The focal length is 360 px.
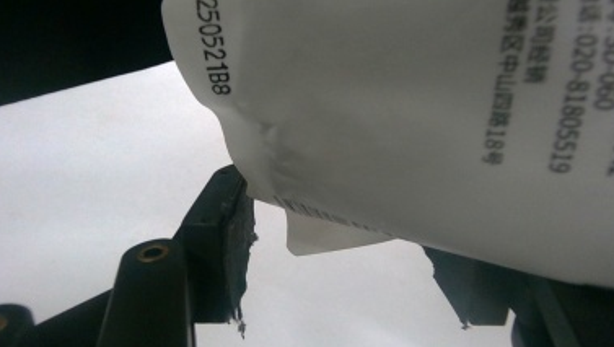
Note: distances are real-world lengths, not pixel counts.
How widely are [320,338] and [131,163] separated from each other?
0.197 m

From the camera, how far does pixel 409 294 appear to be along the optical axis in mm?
206

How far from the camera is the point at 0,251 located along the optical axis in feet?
0.625

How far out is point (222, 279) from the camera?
0.245ft

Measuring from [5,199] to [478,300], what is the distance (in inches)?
10.75

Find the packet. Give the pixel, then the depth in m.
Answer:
[448, 119], 0.054 m

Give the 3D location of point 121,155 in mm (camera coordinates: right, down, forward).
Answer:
(-150, -15, 284)

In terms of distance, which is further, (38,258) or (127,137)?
(127,137)

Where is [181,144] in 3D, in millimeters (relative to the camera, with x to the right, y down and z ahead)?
(-111, -26, 312)

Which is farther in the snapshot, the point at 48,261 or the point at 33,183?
the point at 33,183

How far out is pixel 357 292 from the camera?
0.202 m

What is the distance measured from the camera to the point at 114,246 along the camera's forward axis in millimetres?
205

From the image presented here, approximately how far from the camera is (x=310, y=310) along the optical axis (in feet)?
0.617

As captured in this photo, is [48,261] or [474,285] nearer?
[474,285]

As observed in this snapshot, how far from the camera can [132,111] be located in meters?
0.354

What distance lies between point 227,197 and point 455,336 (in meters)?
0.162

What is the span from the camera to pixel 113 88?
0.393 meters

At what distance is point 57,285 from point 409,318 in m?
0.183
